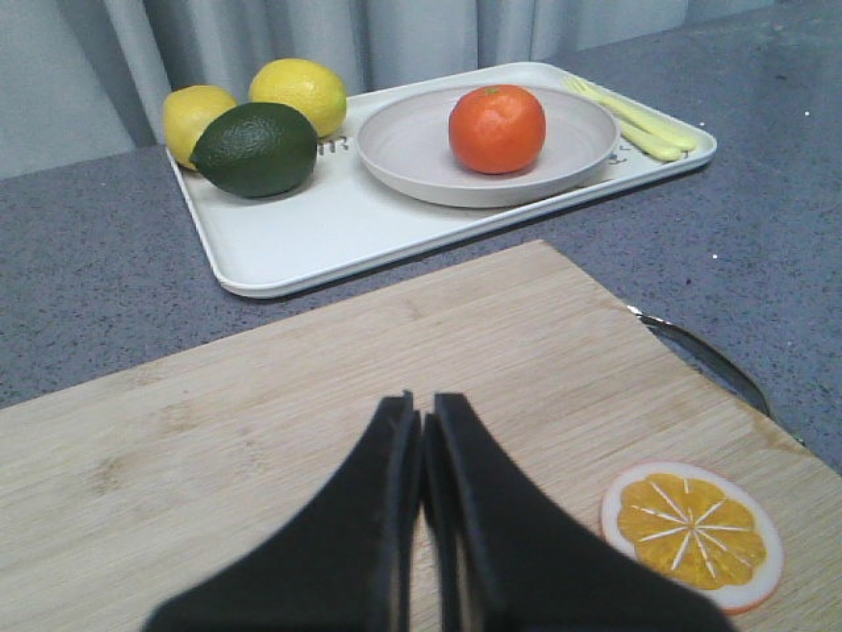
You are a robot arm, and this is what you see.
Q: Quick check: width of the orange @ (497, 121)? (Unit: m) A rough figure will do.
A: 0.07m
Q: What's the camera depth reading for the orange @ (497, 121)? (Unit: m) A rough figure will do.
A: 0.44m
Q: Is the plate @ (401, 141) or the wooden cutting board @ (145, 474) the nearer one?
A: the wooden cutting board
